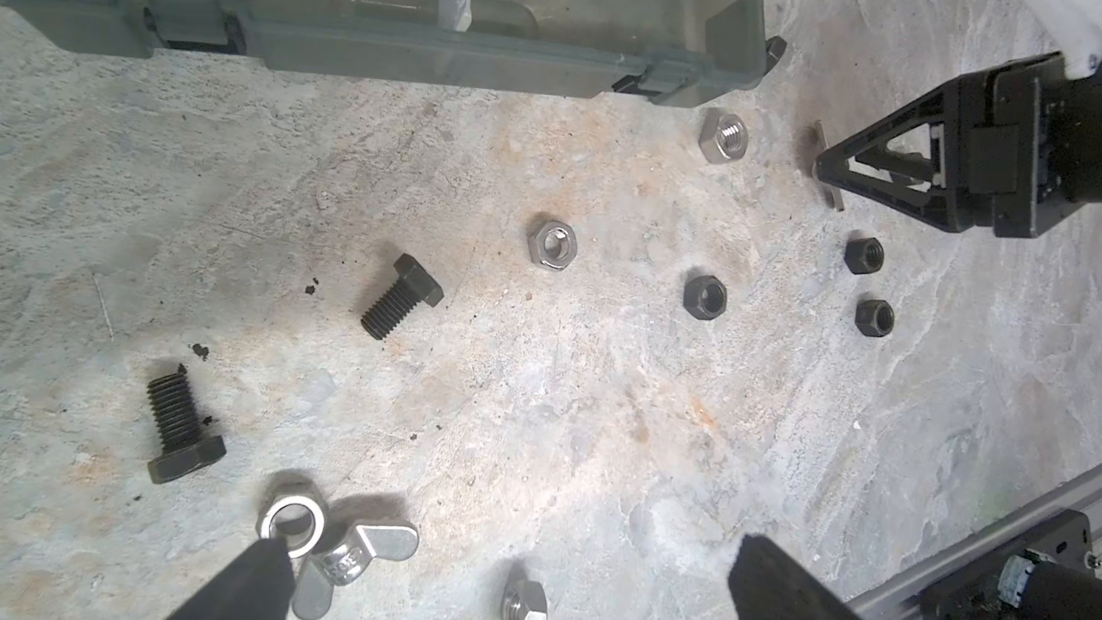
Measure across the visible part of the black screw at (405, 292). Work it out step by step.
Physical size ~ 3.4 cm
Edges: (367, 331), (427, 272)
Size in the image = sqrt((427 - 367)**2 + (331 - 272)**2) = 84 px
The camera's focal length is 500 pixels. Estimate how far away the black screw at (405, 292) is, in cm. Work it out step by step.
Depth = focal length * physical size / size in the image = 500 * 3.4 / 84 = 20.2 cm
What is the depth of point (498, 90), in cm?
24.4
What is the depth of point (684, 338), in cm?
28.0
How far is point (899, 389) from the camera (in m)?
0.344
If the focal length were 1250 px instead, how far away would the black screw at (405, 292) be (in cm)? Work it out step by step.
Depth = focal length * physical size / size in the image = 1250 * 3.4 / 84 = 50.6 cm
